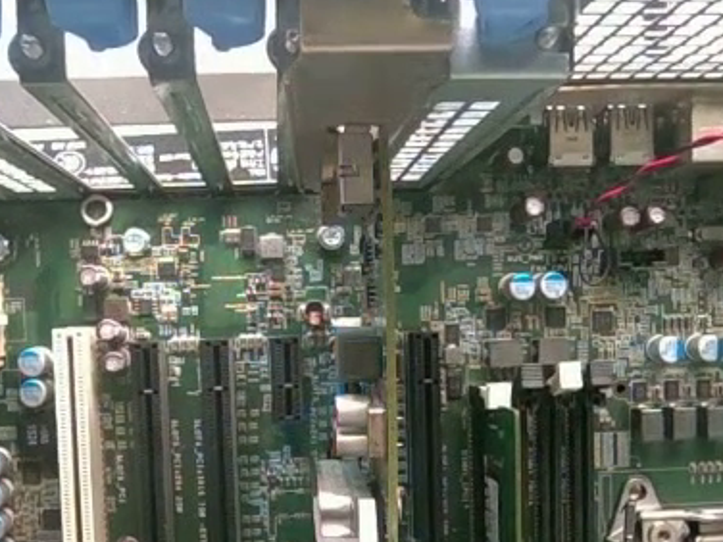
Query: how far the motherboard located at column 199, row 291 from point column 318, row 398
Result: 4.8 cm
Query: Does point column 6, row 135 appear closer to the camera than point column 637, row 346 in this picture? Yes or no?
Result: yes
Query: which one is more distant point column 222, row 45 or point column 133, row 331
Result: point column 133, row 331
